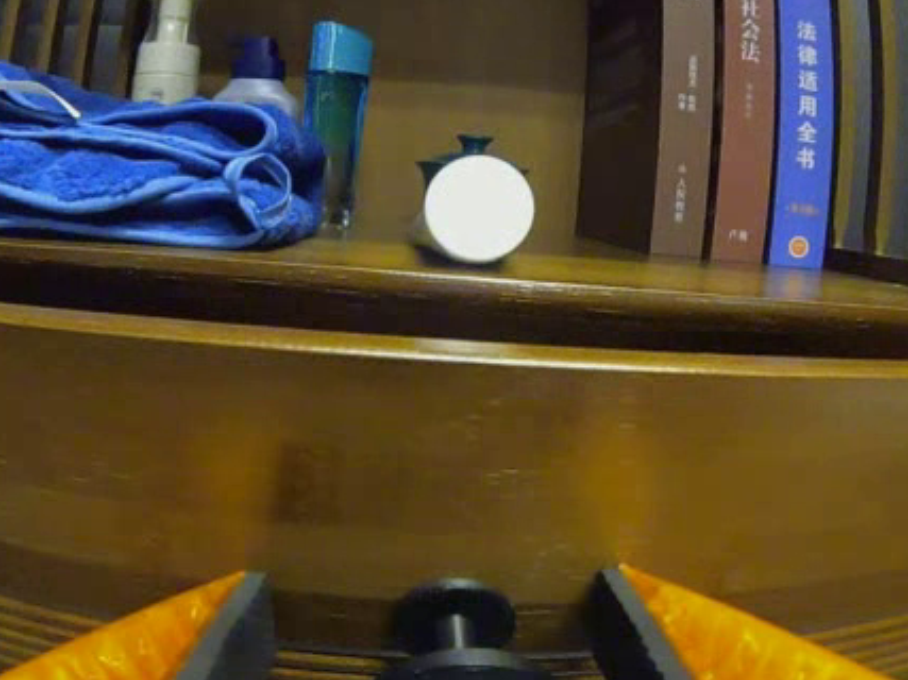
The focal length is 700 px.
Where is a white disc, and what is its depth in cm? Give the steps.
Location: (477, 209)
Opposite edges: (424, 209), (532, 209)
Apparent size = 532 - 424 = 108 px
Physical size: about 3.6 cm
Depth = focal length * physical size / apparent size = 700 * 3.6 / 108 = 23.3 cm
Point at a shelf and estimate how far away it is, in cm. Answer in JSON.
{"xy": [436, 287], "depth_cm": 20.8}
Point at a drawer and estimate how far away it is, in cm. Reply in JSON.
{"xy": [415, 451], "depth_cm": 13.4}
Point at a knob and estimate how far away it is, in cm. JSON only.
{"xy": [460, 678], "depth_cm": 10.9}
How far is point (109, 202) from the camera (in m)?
0.217
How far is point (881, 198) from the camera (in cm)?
35.3
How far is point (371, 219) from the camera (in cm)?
47.6
